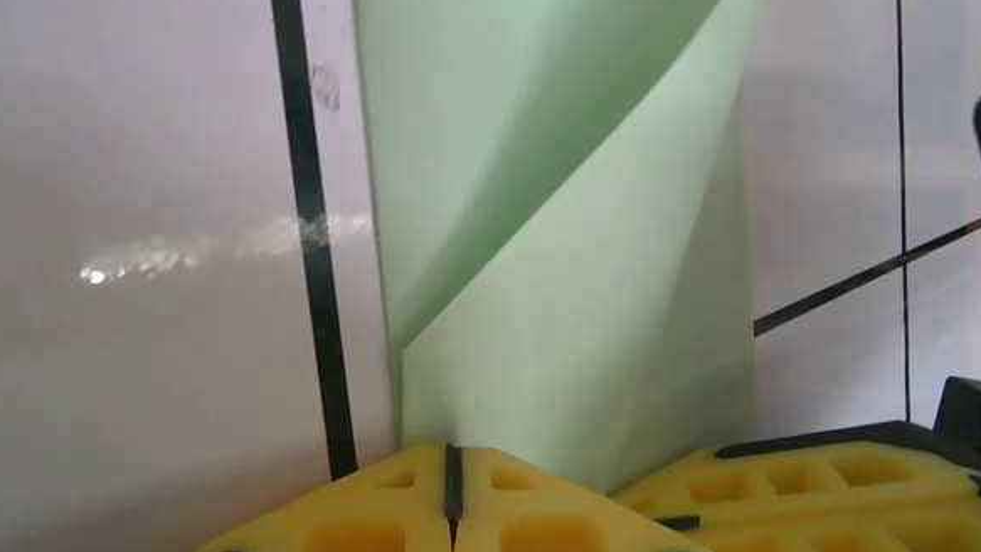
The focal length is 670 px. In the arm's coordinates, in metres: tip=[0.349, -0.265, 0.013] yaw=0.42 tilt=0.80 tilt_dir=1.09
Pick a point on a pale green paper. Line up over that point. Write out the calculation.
Pale green paper: pixel (551, 86)
Going straight down, the gripper lands at: (438, 472)
Gap right in the picture: about 0.022 m
Gap up in the picture: about 0.059 m
Picture right, in the arm's axes = (cos(yaw), sin(yaw)) = (cos(0.42), sin(0.42)) = (0.913, 0.408)
Picture up, in the arm's axes = (-sin(yaw), cos(yaw)) = (-0.408, 0.913)
Move = gap right * picture right + gap up * picture up = 0.022 * (0.913, 0.408) + 0.059 * (-0.408, 0.913) = (-0.004, 0.063) m
New position = tip + move = (0.349, -0.265) + (-0.004, 0.063) = (0.345, -0.202) m
Distance to move = sqrt((-0.004)^2 + 0.063^2) = 0.063 m
Lined up before the move (within 0.02 m)? 0.063 >= 0.02, so no
